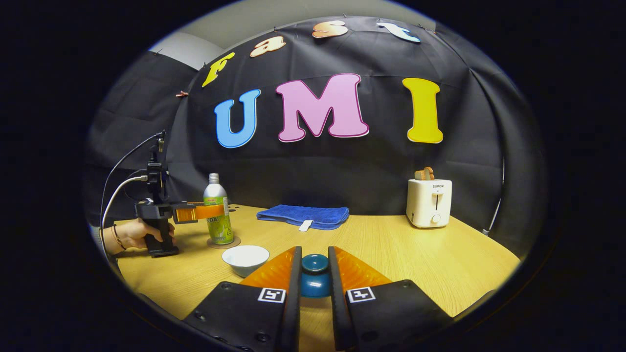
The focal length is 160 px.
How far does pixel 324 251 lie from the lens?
0.338 meters

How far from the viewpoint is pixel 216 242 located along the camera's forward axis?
313 mm

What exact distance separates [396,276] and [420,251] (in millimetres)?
113

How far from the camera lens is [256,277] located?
8.0cm

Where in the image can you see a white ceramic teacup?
(245,258)

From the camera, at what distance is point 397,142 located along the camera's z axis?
19.87 inches

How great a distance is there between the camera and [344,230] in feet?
1.545

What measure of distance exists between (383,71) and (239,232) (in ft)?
2.879

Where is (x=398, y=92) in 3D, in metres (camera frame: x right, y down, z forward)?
(0.321, -0.382, 0.446)

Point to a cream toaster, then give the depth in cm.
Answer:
[429,201], 33.9 cm

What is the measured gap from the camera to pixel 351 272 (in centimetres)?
9.1

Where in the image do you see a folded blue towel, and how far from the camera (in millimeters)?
(303, 215), 610 millimeters

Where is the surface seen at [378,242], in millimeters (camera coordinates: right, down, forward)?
(165, 182, 352)

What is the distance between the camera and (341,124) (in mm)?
564

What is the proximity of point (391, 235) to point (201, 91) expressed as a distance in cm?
157.1

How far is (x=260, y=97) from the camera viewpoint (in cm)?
66.0

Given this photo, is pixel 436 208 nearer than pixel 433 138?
Yes

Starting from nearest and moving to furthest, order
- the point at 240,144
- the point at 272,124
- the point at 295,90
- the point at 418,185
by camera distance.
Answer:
1. the point at 418,185
2. the point at 295,90
3. the point at 272,124
4. the point at 240,144

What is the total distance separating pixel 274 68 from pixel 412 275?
3.358ft

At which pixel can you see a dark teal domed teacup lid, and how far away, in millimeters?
(314,276), 102 millimeters

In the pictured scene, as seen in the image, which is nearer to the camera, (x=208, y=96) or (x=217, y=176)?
(x=217, y=176)
